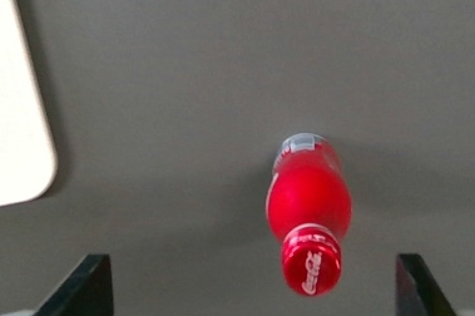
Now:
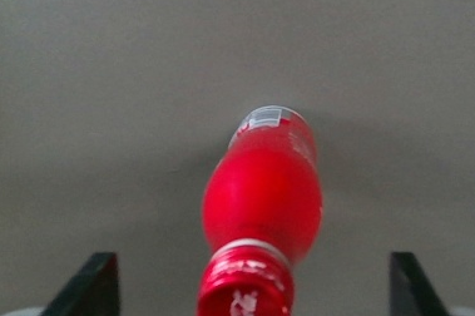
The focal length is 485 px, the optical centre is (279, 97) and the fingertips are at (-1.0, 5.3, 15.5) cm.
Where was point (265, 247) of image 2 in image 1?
[321, 228]
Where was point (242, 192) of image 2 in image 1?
[297, 196]
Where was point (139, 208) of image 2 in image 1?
[198, 215]
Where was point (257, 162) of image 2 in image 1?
[305, 175]
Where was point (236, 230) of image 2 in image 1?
[299, 219]
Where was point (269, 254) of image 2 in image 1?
[325, 231]
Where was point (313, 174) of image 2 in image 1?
[344, 184]
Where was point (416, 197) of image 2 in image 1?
[419, 205]
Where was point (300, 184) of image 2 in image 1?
[336, 190]
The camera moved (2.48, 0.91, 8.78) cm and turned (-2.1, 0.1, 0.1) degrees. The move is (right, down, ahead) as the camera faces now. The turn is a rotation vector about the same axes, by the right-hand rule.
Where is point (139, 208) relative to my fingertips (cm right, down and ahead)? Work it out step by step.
In image 1: (198, 215)
Lens distortion: small
Without the rotation = (198, 215) rotated by (2.1, -0.1, -0.1) degrees = (198, 197)
Shift in x = 198 - 139 = 59 px
Pixels from centre = 198 - 279 = -81 px
Depth = (focal length * move right - pixels from centre * move ahead) / shift = (485 * 2.48 - (-81) * 8.78) / 59 = (1202.8 - (-711.18)) / 59 = 1913.98 / 59 = 32.4 cm
Right of the camera = (x - centre x) * depth / focal length = (139 - 279) * 32.4 / 485 = -9.4 cm
Down from the camera = (y - centre y) * depth / focal length = (208 - 97) * 32.4 / 485 = 7.4 cm
From the fingertips = (right, down, depth) - fingertips = (-9.4, 7.4, 32.4) - (-1.0, 5.3, 15.5) = (-8.4, 2.1, 16.9) cm
Between the fingers? no
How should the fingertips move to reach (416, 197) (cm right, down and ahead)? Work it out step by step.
In image 1: (419, 205)
Lens distortion: small
Without the rotation = (419, 205) rotated by (2.1, -0.1, -0.1) degrees = (417, 186)
Shift in y = 186 - 197 = -11 px
Pixels from centre = 186 - 97 = 89 px
Depth = (focal length * move down - pixels from centre * move ahead) / shift = (485 * 0.91 - 89 * 8.78) / (-11) = (441.35 - 781.42) / (-11) = -340.07 / (-11) = 30.9 cm
Right of the camera = (x - centre x) * depth / focal length = (416 - 279) * 30.9 / 485 = 8.7 cm
Down from the camera = (y - centre y) * depth / focal length = (197 - 97) * 30.9 / 485 = 6.4 cm
From the fingertips = (right, down, depth) - fingertips = (8.7, 6.4, 30.9) - (-1.0, 5.3, 15.5) = (9.7, 1.1, 15.4) cm
Between the fingers? no
